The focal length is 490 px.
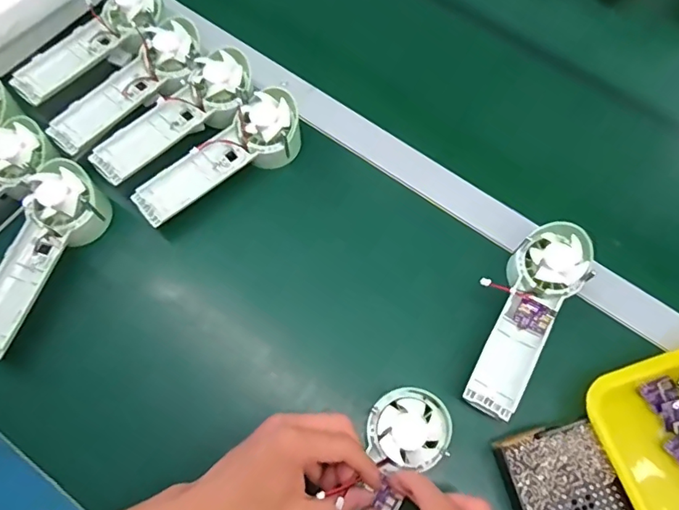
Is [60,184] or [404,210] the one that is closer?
[60,184]

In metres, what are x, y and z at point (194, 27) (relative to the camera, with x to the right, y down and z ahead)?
(-0.147, -0.231, 0.516)

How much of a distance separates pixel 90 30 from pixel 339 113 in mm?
268

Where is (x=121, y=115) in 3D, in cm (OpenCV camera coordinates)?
(-21.4, -13.7, 49.7)

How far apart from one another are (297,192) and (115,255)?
187mm

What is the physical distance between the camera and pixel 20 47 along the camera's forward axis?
53.8 centimetres

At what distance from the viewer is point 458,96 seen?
3.242 ft

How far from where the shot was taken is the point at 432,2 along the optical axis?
87.5 cm

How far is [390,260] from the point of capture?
1.737 feet

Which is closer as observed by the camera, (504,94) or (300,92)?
(300,92)

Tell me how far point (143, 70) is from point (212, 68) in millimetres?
81

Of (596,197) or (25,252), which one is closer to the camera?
(25,252)

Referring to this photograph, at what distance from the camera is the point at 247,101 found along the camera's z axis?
1.622 ft

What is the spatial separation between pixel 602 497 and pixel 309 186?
1.273 feet

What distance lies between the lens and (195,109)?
19.91 inches

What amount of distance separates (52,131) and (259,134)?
7.80 inches

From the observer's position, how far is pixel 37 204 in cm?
44.9

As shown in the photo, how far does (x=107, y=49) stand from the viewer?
532 mm

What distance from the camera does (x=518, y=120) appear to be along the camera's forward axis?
985 millimetres

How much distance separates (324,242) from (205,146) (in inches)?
6.00

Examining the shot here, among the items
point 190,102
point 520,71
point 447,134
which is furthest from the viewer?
point 447,134

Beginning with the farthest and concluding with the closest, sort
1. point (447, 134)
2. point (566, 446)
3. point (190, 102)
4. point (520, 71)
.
point (447, 134), point (520, 71), point (190, 102), point (566, 446)

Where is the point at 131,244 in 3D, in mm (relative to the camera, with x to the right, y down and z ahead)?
(-197, -9, 475)
